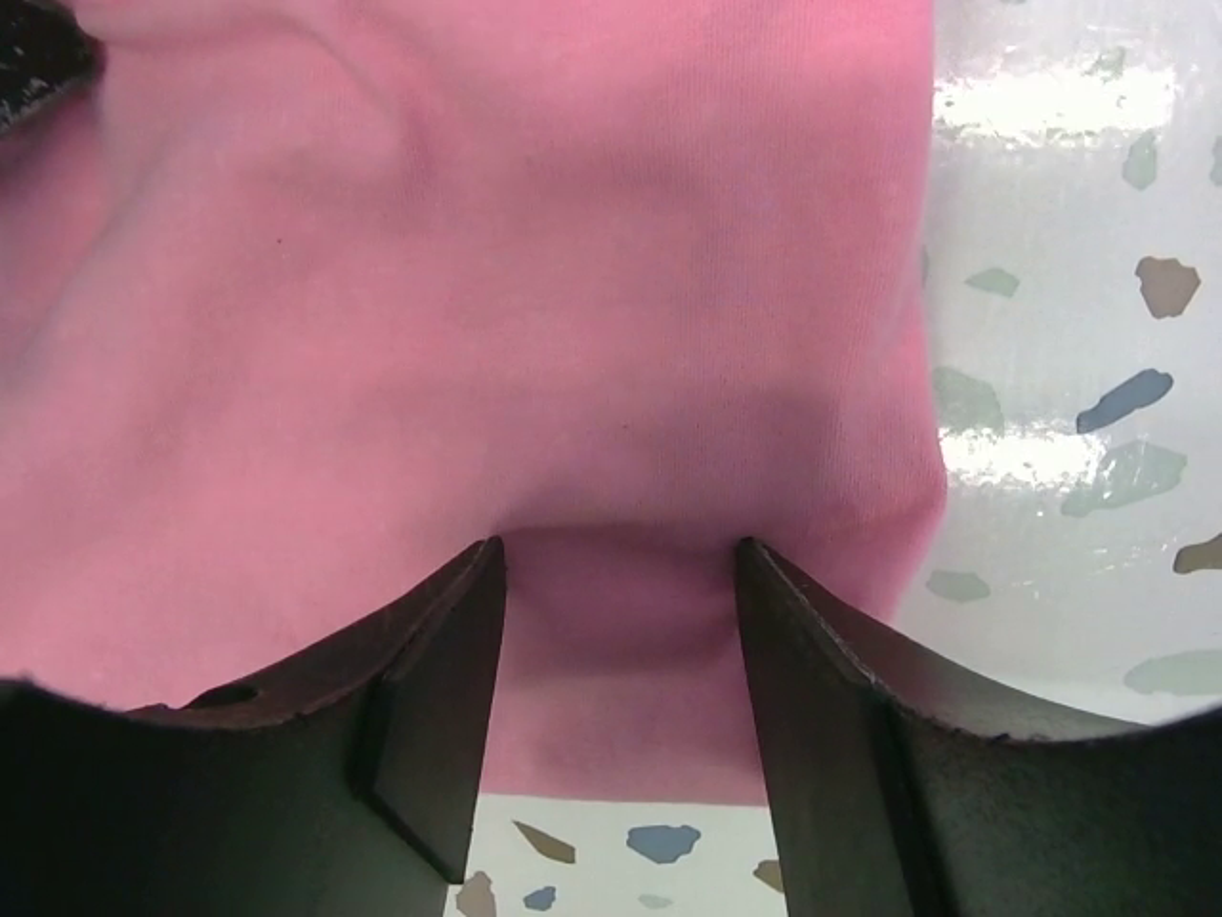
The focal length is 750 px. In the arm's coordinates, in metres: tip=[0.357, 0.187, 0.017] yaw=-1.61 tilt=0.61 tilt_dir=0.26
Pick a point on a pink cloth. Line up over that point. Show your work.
Pink cloth: at (379, 285)
Where the gripper would land: (619, 560)
Gap right in the image ~ -0.044 m
Gap up in the image ~ 0.053 m
Image right, in the arm's axes = (cos(yaw), sin(yaw)) = (cos(-1.61), sin(-1.61)) = (-0.039, -0.999)
Image up, in the arm's axes = (-sin(yaw), cos(yaw)) = (0.999, -0.039)
Move = gap right * image right + gap up * image up = -0.044 * (-0.039, -0.999) + 0.053 * (0.999, -0.039) = (0.055, 0.042) m
Goal = tip + move = (0.357, 0.187) + (0.055, 0.042) = (0.412, 0.229) m
Distance to move = sqrt(0.055**2 + 0.042**2) = 0.069 m
Lined up to begin with (within 0.02 m)? 0.069 >= 0.02, so no
